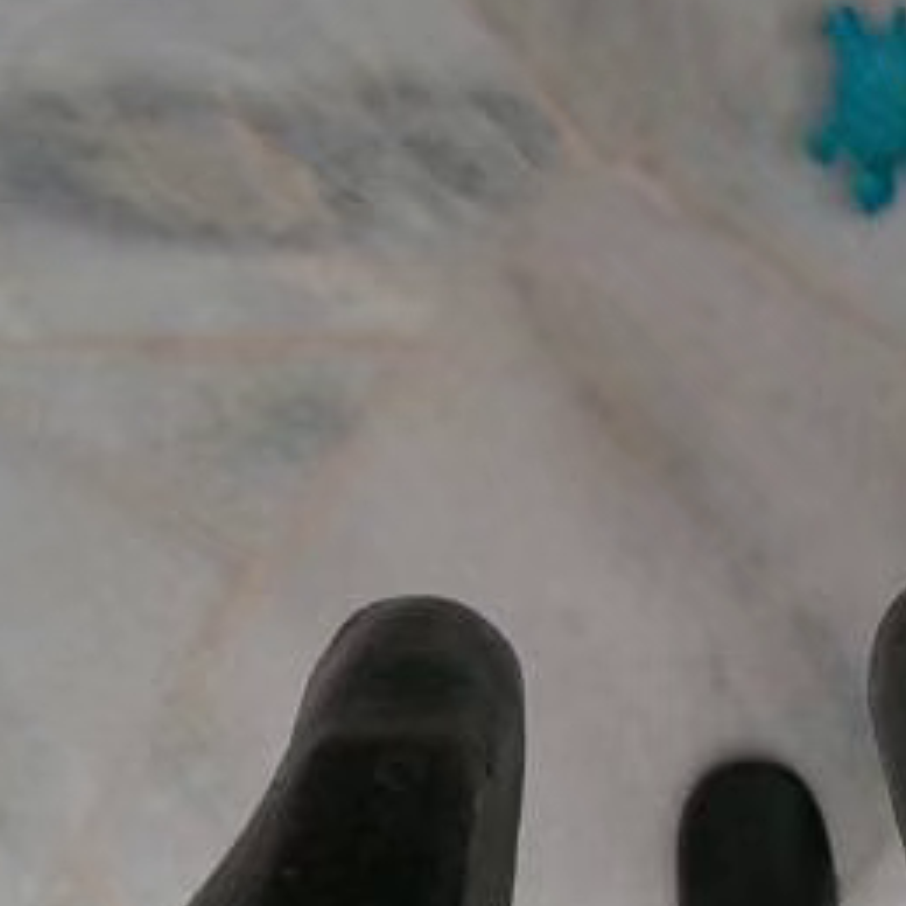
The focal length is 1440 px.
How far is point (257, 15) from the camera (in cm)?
64.0
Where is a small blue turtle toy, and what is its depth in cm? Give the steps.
Pixel: (890, 78)
Opposite edges: (877, 212), (903, 7)
Span in pixels = √((903 − 877)² + (212 − 7)²) = 207 px
True span ≈ 9.2 cm
Depth = focal length × true span / span in pixels = 1440 × 9.2 / 207 = 64.0 cm
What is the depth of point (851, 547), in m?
0.636
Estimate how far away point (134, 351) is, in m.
0.640
